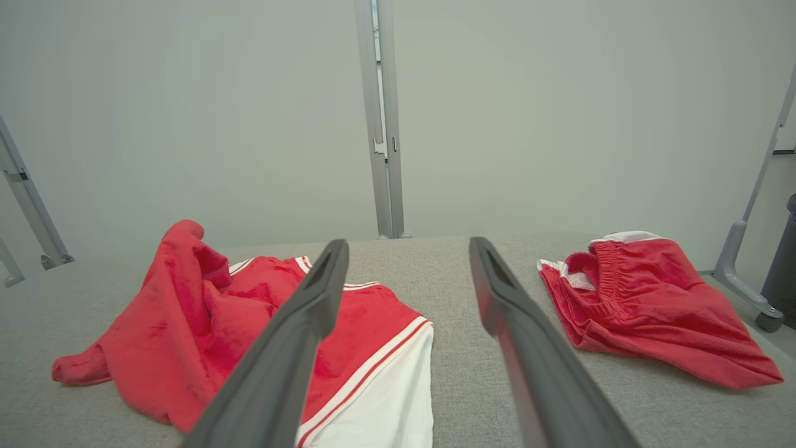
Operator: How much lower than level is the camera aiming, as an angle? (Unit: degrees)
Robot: 24 deg
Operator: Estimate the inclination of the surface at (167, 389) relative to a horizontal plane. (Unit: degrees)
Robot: 1 deg
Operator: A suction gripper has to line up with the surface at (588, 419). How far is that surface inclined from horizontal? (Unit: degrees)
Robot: 9 deg
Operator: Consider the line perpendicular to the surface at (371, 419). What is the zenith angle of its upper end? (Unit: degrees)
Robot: 4 deg
